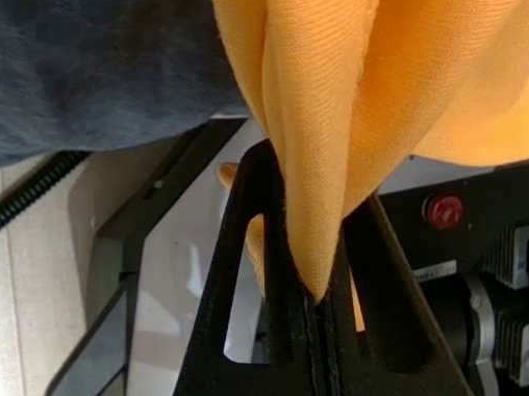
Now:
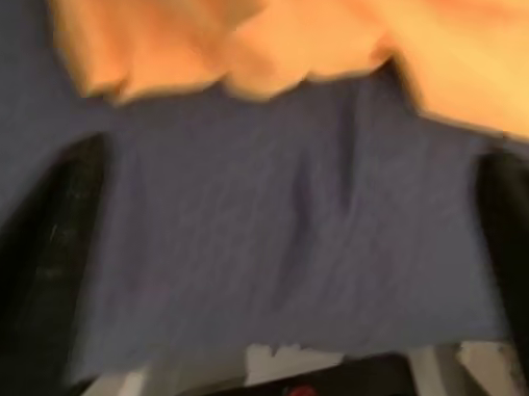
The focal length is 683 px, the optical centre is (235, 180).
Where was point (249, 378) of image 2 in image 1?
[386, 184]
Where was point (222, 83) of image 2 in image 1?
out of view
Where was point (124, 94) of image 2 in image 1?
out of view
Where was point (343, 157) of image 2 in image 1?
out of view
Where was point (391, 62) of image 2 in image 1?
out of view
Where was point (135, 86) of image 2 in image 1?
out of view
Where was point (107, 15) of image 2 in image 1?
out of view
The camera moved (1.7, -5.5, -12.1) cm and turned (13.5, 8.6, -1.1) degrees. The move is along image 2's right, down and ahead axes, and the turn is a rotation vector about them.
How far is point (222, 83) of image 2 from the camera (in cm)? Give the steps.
Same point in image 1: out of view, so can't triangulate
Depth: about 19.5 cm
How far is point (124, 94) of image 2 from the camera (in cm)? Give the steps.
Same point in image 1: out of view, so can't triangulate
Depth: about 17.1 cm
